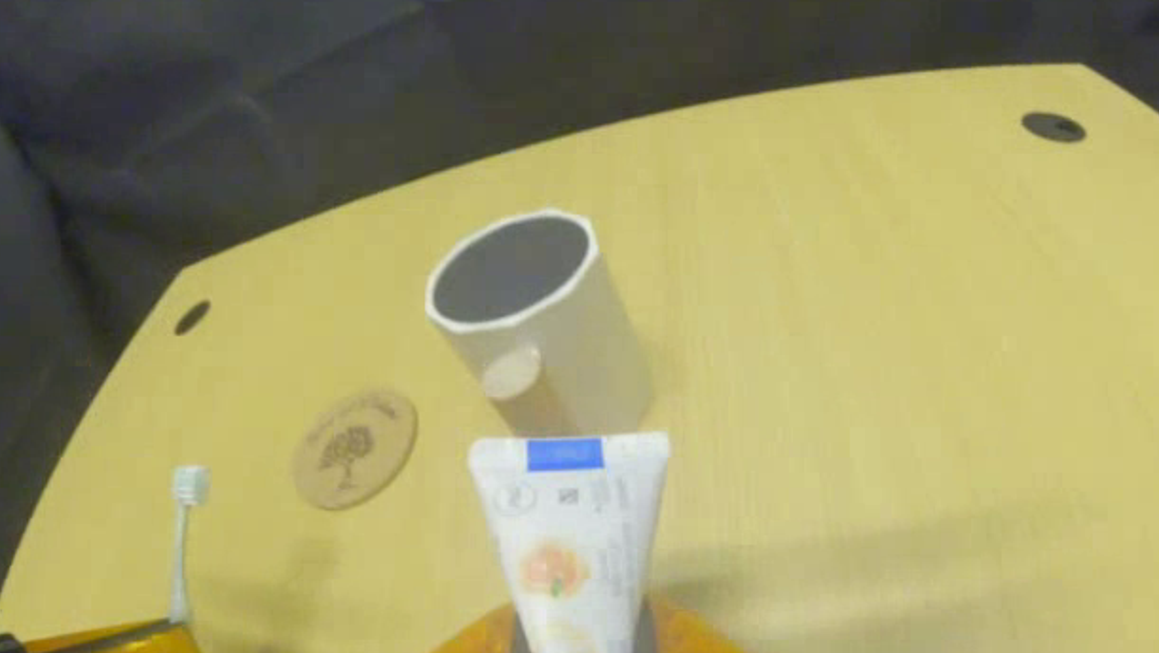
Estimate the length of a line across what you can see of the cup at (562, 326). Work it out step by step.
Real size ≈ 6.7 cm
Edge pixels: (466, 366), (621, 303)
Size in the image = sqrt((621 - 466)^2 + (366 - 303)^2) = 167 px
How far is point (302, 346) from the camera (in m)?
0.432
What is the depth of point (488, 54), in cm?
55.0
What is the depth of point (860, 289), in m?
0.291
